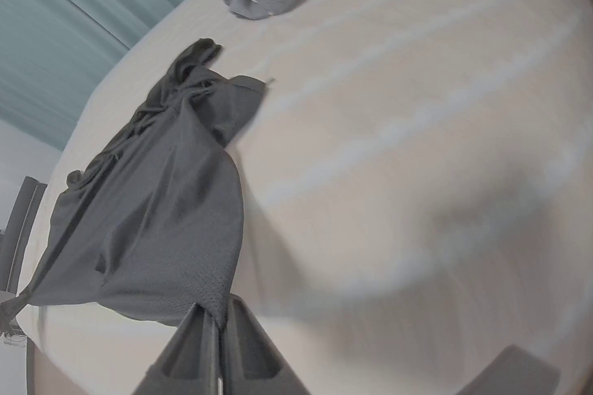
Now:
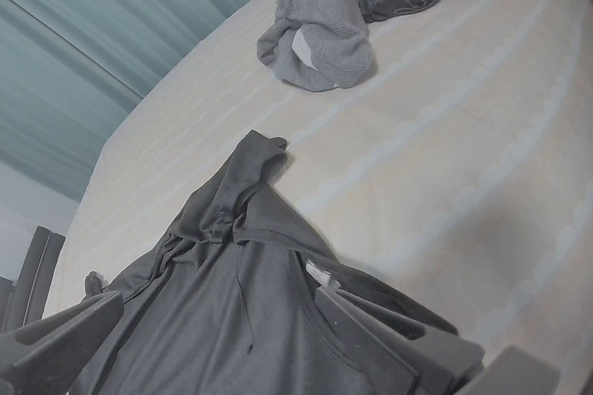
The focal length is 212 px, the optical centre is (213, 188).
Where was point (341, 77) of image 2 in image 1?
[272, 5]
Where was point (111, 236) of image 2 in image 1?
[89, 155]
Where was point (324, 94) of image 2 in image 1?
[261, 20]
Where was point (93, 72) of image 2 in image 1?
[85, 21]
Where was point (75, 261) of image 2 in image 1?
[57, 188]
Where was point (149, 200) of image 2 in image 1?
[122, 118]
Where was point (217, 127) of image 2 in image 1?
hidden
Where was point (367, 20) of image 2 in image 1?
out of view
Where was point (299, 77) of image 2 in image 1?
[245, 9]
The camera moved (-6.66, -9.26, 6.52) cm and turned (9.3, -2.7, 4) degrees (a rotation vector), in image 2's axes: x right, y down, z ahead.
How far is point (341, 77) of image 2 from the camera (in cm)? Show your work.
Match in image 1: (272, 5)
Lens distortion: too large to triangulate
Estimated depth ≈ 19.6 cm
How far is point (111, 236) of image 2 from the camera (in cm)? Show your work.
Match in image 1: (89, 155)
Lens distortion: too large to triangulate
Estimated depth ≈ 45.3 cm
